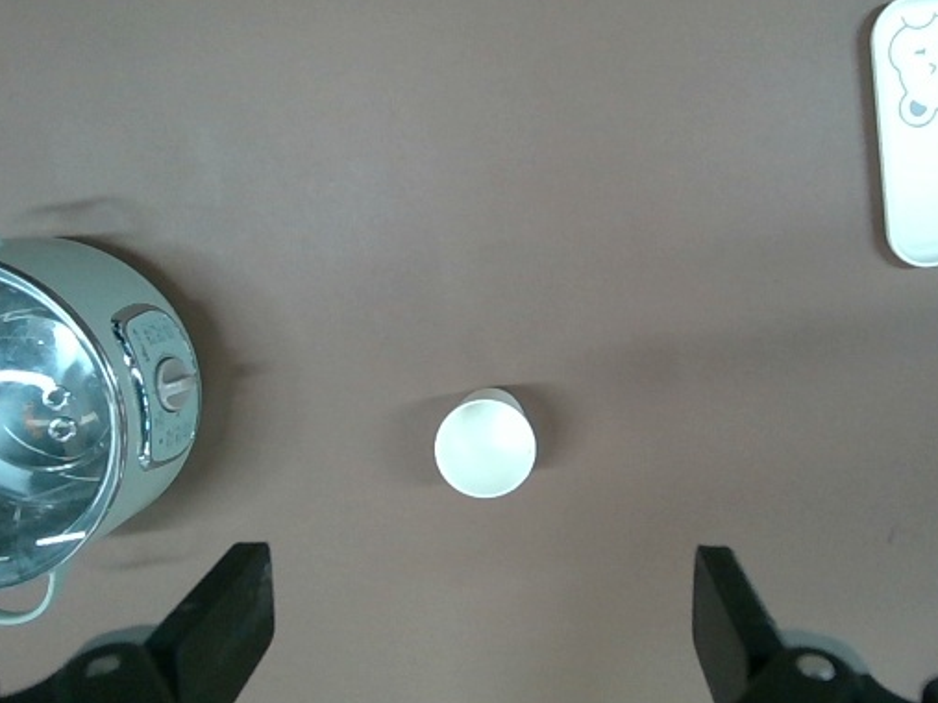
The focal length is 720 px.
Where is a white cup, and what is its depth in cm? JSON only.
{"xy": [487, 444], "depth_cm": 54.3}
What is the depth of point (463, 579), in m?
0.646
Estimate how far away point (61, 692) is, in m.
0.102
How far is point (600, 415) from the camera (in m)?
0.627
